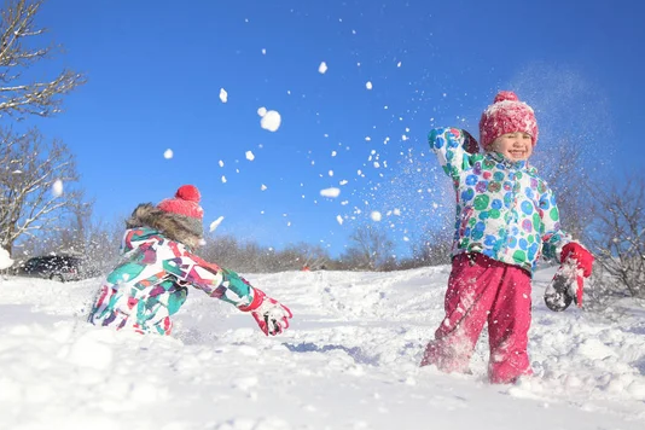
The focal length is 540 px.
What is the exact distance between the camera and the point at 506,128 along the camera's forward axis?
3.26 meters

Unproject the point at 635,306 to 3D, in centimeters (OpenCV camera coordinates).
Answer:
(446, 130, 764)

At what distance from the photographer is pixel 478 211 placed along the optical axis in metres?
3.03

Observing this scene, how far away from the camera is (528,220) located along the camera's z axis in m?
3.06

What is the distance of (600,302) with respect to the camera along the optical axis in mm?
7568

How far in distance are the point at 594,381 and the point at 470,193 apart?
1161 millimetres

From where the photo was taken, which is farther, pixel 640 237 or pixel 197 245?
pixel 640 237

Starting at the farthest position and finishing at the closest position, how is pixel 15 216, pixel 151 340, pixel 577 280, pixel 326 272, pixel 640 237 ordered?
pixel 15 216, pixel 326 272, pixel 640 237, pixel 577 280, pixel 151 340

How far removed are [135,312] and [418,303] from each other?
760 centimetres

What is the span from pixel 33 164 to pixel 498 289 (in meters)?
23.3

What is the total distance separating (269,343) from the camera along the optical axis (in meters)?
4.02

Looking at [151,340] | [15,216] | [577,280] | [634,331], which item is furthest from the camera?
[15,216]

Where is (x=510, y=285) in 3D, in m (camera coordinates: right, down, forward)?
(1.04, 0.39, 2.98)

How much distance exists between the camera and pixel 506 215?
299cm

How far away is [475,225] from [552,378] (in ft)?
2.96

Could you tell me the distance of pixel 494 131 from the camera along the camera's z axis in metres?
3.31

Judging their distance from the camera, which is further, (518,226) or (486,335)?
(486,335)

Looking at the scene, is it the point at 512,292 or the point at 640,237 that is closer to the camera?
the point at 512,292

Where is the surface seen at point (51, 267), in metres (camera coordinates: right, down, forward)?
(-11.59, 2.25, 22.82)

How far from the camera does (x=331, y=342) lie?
4.89 metres

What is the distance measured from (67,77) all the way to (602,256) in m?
11.4

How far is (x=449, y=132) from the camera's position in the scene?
10.4 ft

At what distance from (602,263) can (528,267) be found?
621 cm
